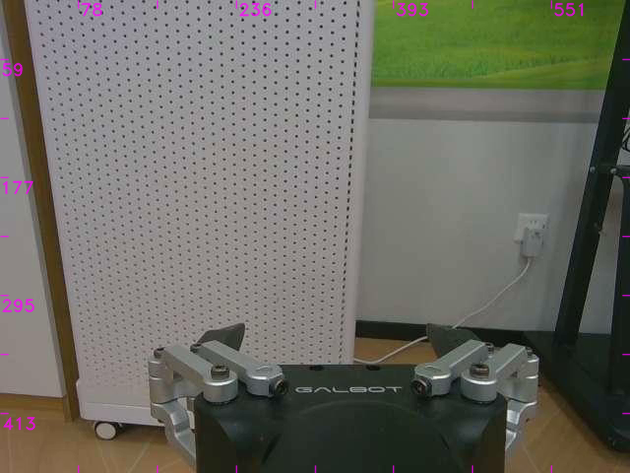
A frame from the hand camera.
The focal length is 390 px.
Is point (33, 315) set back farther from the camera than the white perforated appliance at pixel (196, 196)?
yep

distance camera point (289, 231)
about 26.0 in

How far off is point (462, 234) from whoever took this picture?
about 46.0 in

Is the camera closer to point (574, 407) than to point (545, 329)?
yep

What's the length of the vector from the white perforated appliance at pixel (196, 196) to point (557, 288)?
about 43.3 in

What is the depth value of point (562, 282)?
about 46.3 in

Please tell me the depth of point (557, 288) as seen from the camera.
about 46.6 in

